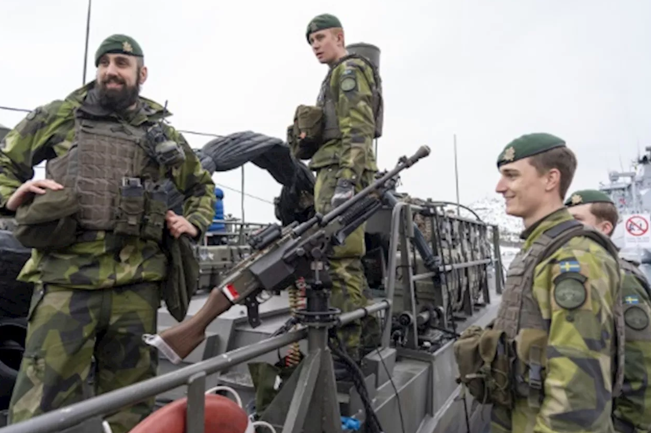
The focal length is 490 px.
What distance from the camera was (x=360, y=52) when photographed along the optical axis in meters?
3.86

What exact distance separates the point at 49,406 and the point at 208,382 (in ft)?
2.95

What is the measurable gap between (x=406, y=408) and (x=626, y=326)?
4.03 feet

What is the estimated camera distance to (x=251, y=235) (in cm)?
206

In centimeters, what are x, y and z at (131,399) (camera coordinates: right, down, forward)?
(-46, 44, 117)

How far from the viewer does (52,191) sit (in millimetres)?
2064

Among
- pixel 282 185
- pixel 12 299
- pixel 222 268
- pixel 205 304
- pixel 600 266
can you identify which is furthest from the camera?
pixel 282 185

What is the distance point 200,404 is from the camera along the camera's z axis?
1418mm

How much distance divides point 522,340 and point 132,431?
4.19 ft

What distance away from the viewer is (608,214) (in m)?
2.85

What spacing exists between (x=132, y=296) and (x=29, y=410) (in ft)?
1.88

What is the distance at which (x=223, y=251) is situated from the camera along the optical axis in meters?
5.10

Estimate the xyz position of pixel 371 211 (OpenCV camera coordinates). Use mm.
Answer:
(230, -27, 2431)

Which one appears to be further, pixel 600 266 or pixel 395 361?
pixel 395 361

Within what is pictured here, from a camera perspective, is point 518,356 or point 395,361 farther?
point 395,361

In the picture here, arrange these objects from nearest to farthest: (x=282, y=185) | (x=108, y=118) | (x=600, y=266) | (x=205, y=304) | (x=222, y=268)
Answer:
1. (x=600, y=266)
2. (x=205, y=304)
3. (x=108, y=118)
4. (x=222, y=268)
5. (x=282, y=185)

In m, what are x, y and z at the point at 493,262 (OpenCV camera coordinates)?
(2.12, 0.58, 6.19)

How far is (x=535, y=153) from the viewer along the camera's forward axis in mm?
1809

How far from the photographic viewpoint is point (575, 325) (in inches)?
59.2

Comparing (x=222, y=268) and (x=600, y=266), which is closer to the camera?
(x=600, y=266)

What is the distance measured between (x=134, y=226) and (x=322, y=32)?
1.69 meters

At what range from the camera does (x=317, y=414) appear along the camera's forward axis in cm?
193

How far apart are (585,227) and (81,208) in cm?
204
